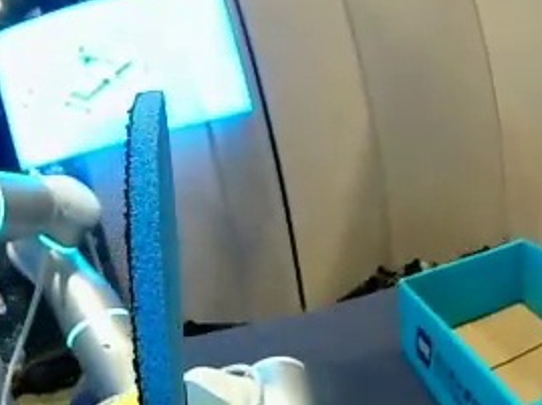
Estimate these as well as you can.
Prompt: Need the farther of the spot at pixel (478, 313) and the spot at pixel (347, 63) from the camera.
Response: The spot at pixel (347, 63) sits farther back.

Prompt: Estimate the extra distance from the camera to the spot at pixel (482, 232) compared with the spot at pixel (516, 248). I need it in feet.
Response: The spot at pixel (482, 232) is farther by 5.6 ft.

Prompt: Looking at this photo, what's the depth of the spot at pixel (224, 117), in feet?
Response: About 5.9 ft.

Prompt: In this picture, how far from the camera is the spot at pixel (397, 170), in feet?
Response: I'd say 7.6 ft.

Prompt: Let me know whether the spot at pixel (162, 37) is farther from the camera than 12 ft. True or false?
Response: false

